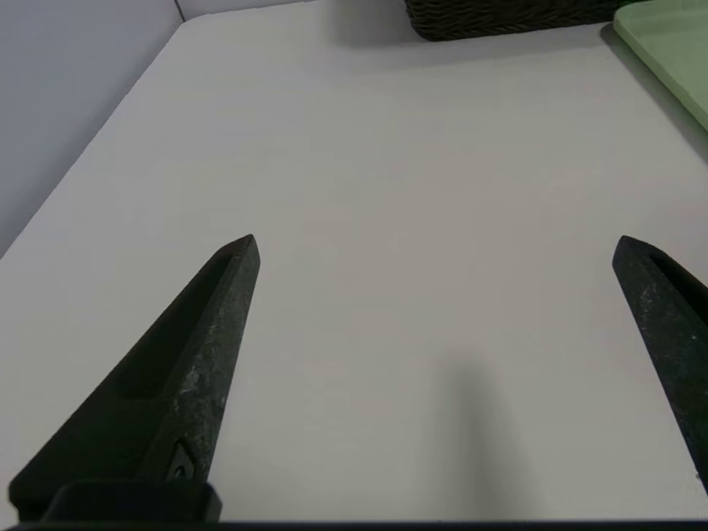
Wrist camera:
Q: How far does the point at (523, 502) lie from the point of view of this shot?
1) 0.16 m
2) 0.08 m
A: 1
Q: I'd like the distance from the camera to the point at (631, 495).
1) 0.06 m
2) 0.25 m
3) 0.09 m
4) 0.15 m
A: 4
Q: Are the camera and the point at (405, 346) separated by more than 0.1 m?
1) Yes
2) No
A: 1
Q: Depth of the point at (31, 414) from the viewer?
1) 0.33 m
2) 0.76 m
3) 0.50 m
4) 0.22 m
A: 4
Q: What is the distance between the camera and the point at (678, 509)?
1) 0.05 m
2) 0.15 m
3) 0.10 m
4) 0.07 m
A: 2
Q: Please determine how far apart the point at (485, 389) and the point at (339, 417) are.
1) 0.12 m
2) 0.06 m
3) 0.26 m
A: 2
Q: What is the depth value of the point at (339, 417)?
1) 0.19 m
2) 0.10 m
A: 1
